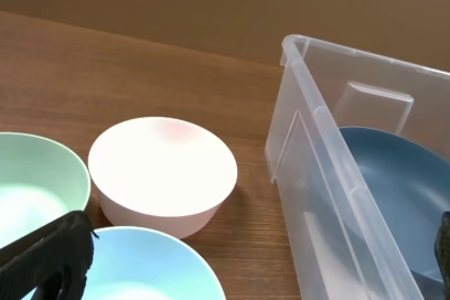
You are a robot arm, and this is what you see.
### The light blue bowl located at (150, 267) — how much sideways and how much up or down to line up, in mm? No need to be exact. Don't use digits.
seventy-seven millimetres left, then one hundred thirty-three millimetres down

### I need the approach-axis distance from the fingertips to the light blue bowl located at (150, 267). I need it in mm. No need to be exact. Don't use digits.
ninety-five millimetres

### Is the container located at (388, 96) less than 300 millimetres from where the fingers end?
no

